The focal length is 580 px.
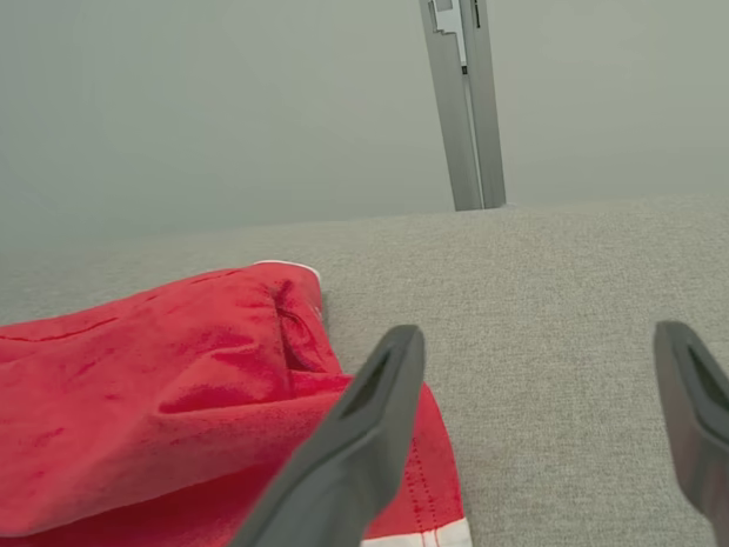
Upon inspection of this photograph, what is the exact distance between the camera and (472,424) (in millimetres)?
244

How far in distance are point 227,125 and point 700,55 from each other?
22.03 inches

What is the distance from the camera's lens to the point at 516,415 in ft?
0.790

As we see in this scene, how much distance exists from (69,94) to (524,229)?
63.4 cm

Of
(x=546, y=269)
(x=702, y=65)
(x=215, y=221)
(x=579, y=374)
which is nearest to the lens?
(x=579, y=374)

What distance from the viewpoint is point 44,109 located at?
32.37 inches

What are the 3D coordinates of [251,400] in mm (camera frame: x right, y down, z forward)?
(-40, 47, 227)

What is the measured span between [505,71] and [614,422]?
52.0 centimetres

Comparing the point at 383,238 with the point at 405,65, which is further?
the point at 405,65

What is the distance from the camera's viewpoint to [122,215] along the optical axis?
0.867 metres

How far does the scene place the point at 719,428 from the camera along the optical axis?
0.237 ft

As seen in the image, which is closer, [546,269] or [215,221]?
[546,269]

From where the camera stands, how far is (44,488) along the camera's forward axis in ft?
0.755

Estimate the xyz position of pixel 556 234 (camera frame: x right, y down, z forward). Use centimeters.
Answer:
(13.1, -2.8, 38.5)

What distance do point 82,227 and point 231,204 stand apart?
0.218 meters

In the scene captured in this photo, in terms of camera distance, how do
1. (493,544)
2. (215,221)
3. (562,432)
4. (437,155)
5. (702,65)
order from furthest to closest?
(215,221) > (437,155) > (702,65) > (562,432) > (493,544)

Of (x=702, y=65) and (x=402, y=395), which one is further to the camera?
(x=702, y=65)

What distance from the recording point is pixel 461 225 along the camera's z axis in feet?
1.419

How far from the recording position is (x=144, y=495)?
0.211m

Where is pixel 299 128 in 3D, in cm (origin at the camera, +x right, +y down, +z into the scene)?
(-7.4, -17.4, 74.3)

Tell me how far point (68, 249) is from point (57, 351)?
0.280 meters

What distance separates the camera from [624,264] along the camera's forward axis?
32.9cm

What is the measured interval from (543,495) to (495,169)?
54.7 centimetres
